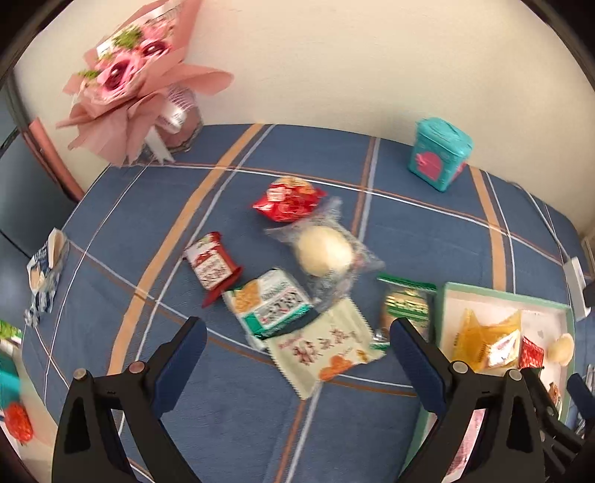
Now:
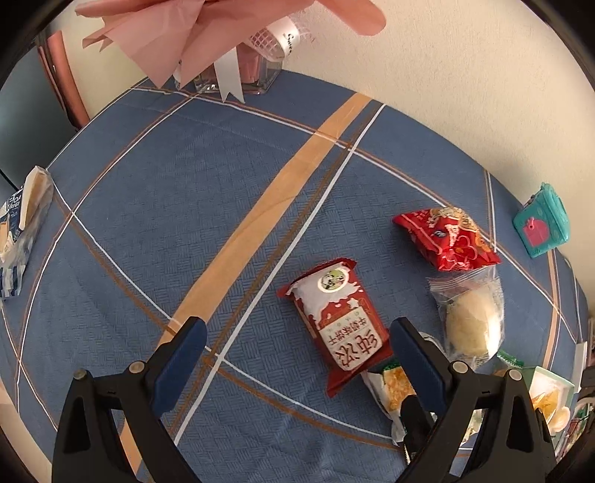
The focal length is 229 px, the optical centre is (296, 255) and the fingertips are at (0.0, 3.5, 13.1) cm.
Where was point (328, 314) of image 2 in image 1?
[199, 260]
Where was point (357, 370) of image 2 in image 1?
[216, 289]
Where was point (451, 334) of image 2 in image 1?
[303, 264]
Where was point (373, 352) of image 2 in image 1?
[224, 277]
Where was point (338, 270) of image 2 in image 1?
[206, 237]
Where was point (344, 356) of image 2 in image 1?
[206, 281]
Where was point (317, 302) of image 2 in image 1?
[193, 256]
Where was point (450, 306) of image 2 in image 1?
[292, 242]
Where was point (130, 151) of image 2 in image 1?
[113, 210]
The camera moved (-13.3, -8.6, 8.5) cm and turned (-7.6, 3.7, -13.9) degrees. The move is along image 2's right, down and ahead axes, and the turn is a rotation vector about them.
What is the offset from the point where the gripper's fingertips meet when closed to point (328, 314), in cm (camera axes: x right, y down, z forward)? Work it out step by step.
In image 1: (199, 260)
Lens distortion: too large to triangulate
Depth by eye ~ 13.3 cm
Right of the camera ~ 1.9 cm
Down from the camera ~ 3.6 cm
From the fingertips = (right, down, depth) - fingertips = (1.9, 3.6, 13.3) - (0.0, 3.5, 13.1) = (1.9, 0.1, 0.2) cm
Between the fingers? yes
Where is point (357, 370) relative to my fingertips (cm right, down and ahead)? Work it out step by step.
In image 1: (216, 289)
Lens distortion: too large to triangulate
Depth by eye ~ 12.2 cm
Right of the camera ~ 3.7 cm
Down from the camera ~ 7.0 cm
From the fingertips = (right, down, depth) - fingertips = (3.7, 7.0, 12.2) - (0.0, 3.5, 13.1) = (3.7, 3.5, -0.9) cm
Between the fingers? no
